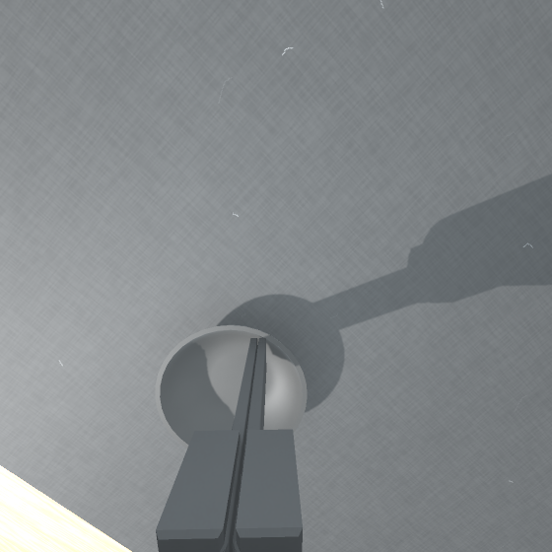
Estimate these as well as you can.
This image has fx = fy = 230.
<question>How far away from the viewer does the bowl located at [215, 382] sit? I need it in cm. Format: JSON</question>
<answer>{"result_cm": 17.1}</answer>
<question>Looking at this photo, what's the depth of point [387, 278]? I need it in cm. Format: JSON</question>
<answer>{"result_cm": 16.6}</answer>
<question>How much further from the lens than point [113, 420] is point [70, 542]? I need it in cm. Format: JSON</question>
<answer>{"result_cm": 85.7}</answer>
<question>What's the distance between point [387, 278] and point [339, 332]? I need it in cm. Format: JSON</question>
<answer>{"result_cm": 5.2}</answer>
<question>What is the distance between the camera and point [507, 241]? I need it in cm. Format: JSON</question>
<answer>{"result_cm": 16.4}</answer>
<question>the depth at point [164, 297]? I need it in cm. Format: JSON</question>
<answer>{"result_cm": 16.4}</answer>
